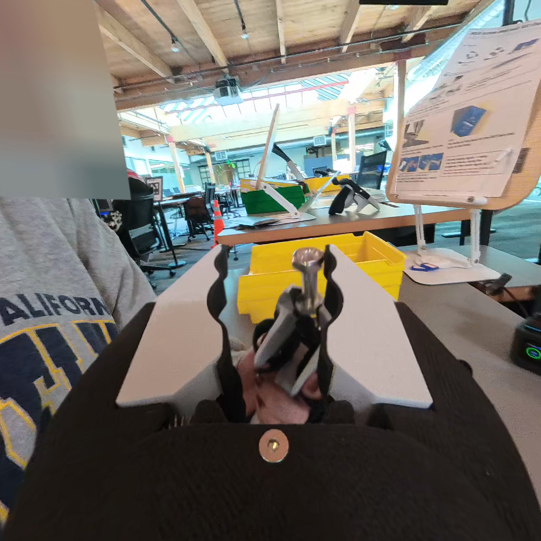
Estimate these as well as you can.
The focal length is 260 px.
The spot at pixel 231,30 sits 441.9 cm from the camera.
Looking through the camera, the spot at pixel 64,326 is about 22.4 cm away.
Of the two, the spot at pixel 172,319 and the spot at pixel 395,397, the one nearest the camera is the spot at pixel 395,397.
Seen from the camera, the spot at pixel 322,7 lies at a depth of 413.0 cm.
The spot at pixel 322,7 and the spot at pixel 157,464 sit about 602.3 cm from each other.
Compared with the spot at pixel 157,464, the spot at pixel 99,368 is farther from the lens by 2.2 cm.
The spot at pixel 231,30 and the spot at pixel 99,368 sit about 607.4 cm from each other.
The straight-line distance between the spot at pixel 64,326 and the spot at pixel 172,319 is 20.2 cm.
